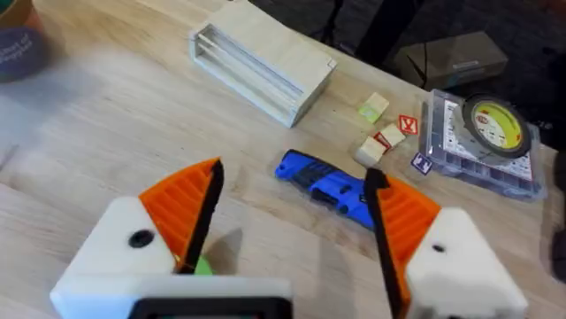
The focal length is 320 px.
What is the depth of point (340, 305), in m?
0.382
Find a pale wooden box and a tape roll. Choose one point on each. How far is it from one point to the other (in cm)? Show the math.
Pale wooden box: pixel (254, 53), depth ≈ 44.9 cm
Tape roll: pixel (492, 132), depth ≈ 50.0 cm
Offset in the image plane ≈ 37.8 cm
Depth offset = 50.0 - 44.9 = 5.1 cm
Total distance = sqrt(offset in the image plane^2 + depth offset^2) = sqrt(37.8^2 + 5.1^2) = 38.1 cm
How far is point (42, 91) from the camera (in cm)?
41.3
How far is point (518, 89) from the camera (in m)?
1.983
